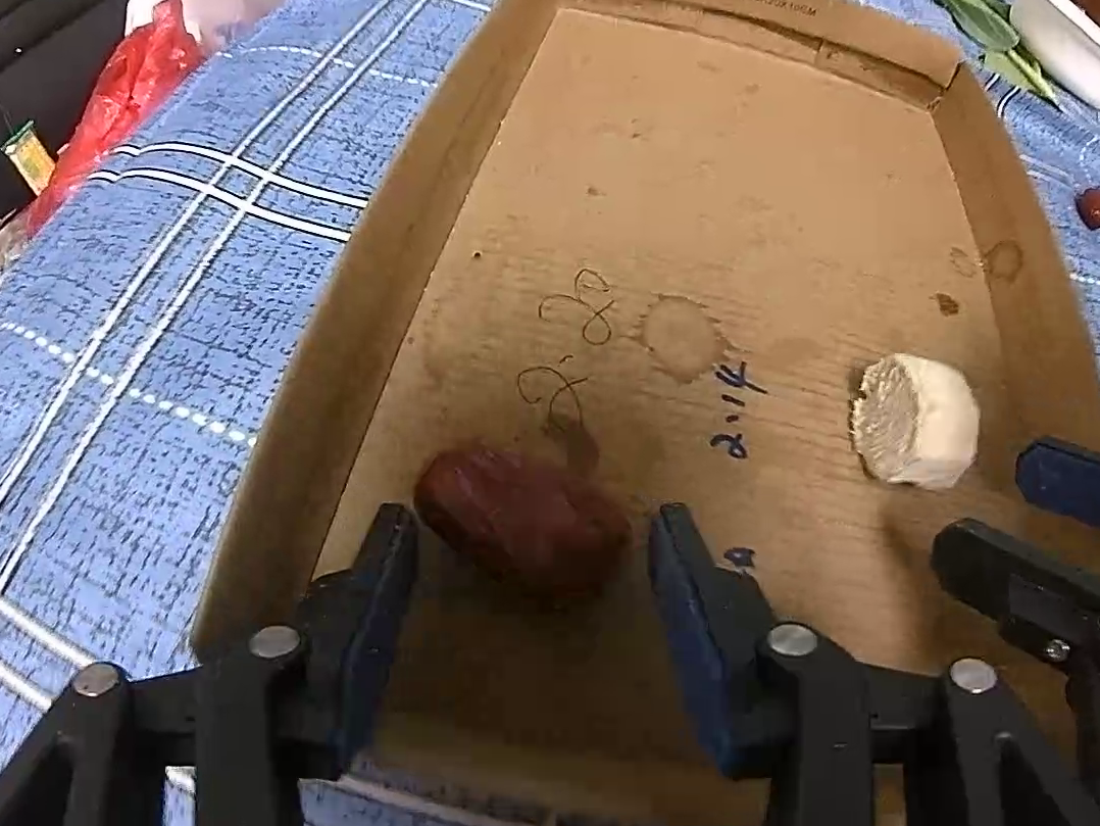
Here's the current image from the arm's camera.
Pushing it toward the image centre, which direction does the cardboard tray @ 741,157 go: left or right?
Answer:
Left
Would cropping away the right half of this picture keep the part of the cardboard tray @ 741,157 in view?
Answer:
No
